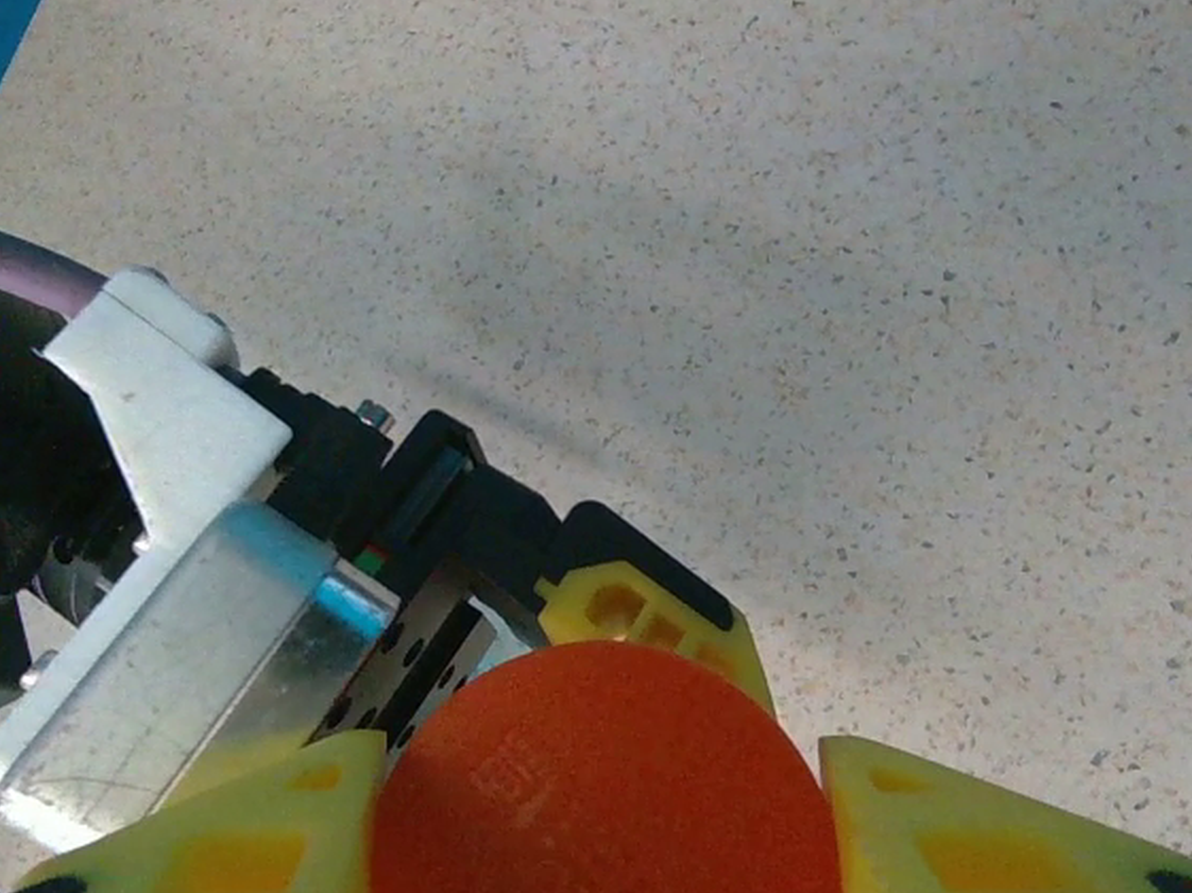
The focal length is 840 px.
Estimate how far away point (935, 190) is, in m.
0.30
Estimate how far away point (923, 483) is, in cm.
28.7
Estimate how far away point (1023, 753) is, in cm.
26.1
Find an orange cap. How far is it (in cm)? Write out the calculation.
Location: (600, 817)
Opposite edges: (377, 810), (829, 810)
Size in the image = 829 - 377 = 452 px
True size ~ 4.1 cm
Distance from the camera = focal length * true size / size in the image = 840 * 4.1 / 452 = 7.6 cm
